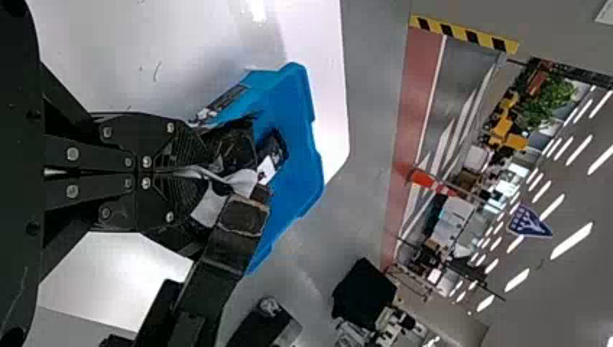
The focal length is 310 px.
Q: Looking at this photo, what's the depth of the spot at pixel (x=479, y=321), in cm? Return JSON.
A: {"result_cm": 628.9}
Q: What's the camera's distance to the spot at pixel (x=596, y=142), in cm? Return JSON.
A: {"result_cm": 654.6}
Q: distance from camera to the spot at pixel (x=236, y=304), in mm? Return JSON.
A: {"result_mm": 2494}
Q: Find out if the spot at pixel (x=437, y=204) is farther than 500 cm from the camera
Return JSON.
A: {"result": true}
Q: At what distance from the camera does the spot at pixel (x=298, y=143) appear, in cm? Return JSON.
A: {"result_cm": 54.1}
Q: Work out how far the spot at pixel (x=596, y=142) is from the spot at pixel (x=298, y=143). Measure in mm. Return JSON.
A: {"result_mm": 8599}
